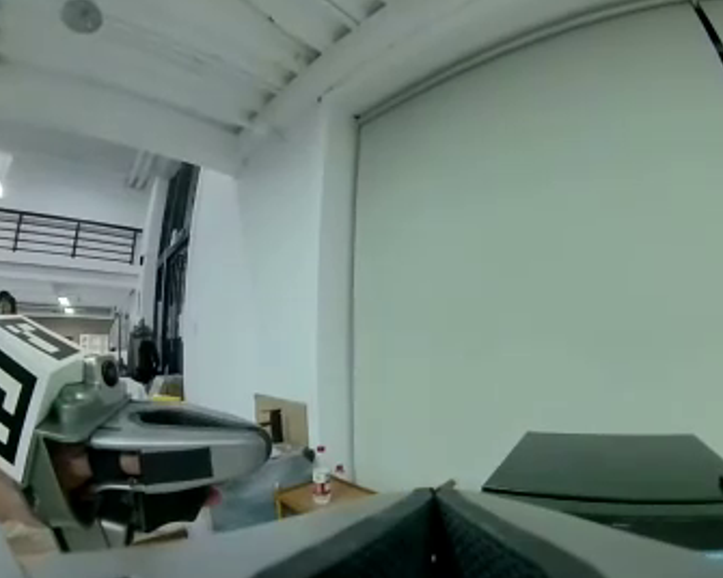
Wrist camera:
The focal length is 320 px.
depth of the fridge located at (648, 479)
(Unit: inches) 12 inches
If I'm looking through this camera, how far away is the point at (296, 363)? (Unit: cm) 167 centimeters
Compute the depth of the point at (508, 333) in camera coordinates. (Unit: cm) 109 centimeters
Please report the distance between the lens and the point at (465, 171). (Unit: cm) 133 centimeters
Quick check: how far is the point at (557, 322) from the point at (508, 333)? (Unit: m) 0.19 meters
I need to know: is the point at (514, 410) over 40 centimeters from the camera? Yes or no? Yes
